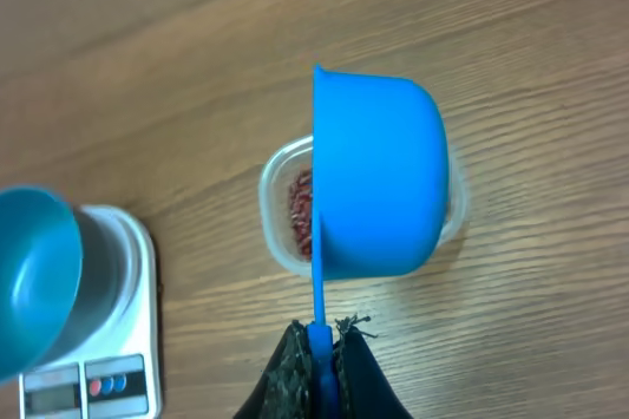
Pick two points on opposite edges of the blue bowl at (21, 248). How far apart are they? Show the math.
Actual size ≈ 16.2 cm
Edge pixels: (21, 188), (21, 371)
Size in the image = 371 - 188 = 183 px
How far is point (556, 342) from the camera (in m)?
0.303
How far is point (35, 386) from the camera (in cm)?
38.2
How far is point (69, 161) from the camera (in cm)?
47.9
